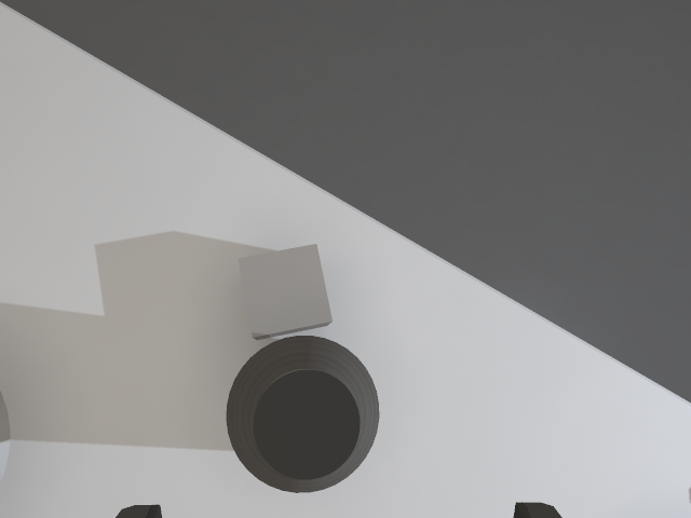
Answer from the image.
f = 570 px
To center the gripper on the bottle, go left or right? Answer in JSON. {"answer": "left"}
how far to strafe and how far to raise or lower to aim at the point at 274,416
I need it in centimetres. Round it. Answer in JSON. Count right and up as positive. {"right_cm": -2, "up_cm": 0}
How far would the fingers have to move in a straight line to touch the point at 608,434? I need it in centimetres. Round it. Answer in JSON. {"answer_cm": 21}
